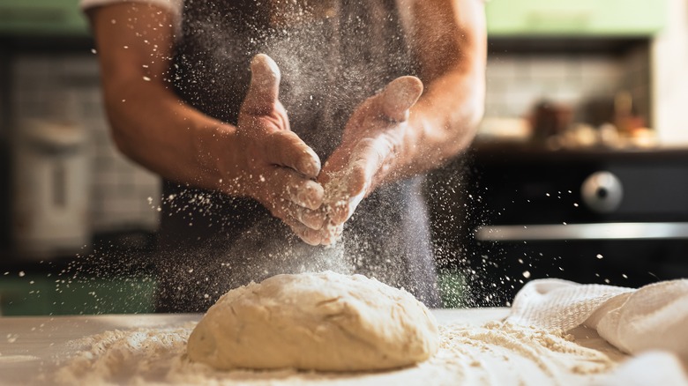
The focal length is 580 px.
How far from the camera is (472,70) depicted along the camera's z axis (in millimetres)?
1049

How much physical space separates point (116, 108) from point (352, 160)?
0.59m

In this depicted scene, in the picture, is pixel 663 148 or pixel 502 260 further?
pixel 663 148

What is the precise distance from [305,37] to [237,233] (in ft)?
1.16

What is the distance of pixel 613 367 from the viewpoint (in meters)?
0.67

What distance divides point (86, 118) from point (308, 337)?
1826mm

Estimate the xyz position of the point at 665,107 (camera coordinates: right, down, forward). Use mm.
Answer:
(1222, -327, 2195)

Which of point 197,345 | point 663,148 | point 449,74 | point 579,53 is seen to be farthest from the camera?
point 579,53

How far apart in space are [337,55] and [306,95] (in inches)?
3.4

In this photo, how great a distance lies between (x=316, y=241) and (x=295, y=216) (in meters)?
0.06

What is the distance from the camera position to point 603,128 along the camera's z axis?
2.25 meters

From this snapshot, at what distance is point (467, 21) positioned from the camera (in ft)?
3.37

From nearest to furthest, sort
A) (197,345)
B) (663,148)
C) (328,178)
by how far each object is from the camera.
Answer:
(197,345) → (328,178) → (663,148)

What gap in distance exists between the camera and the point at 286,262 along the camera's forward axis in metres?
0.98

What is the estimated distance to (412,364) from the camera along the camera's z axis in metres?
0.71

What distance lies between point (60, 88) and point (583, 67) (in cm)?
210

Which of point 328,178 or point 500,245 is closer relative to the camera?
point 328,178

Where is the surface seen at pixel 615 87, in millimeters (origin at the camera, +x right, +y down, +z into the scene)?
(1143, -444, 2434)

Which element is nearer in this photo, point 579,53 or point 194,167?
point 194,167

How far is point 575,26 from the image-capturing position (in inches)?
84.4

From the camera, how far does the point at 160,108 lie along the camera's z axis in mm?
1058

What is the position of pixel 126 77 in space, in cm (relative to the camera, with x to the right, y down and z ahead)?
(-42, -22, 111)

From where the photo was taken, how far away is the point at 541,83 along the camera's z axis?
96.3 inches
